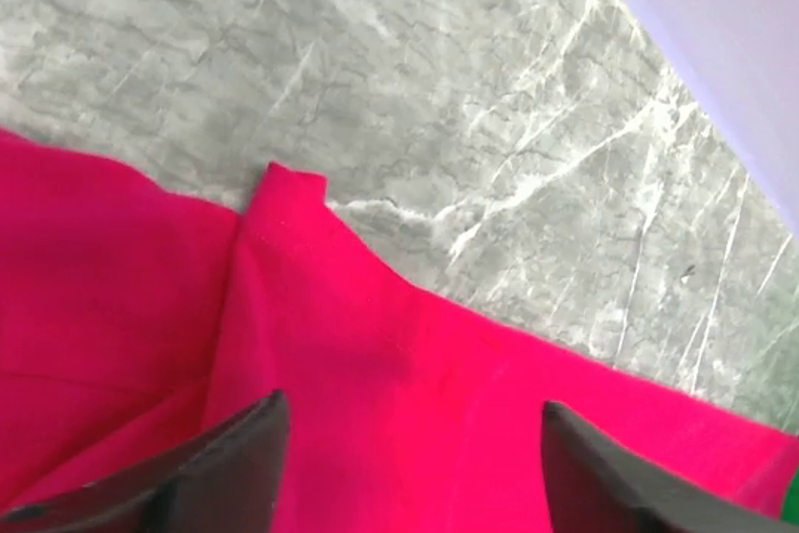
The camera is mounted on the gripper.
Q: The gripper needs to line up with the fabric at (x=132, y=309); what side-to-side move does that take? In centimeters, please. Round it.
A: 8cm left
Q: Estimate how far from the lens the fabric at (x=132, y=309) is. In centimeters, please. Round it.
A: about 17cm
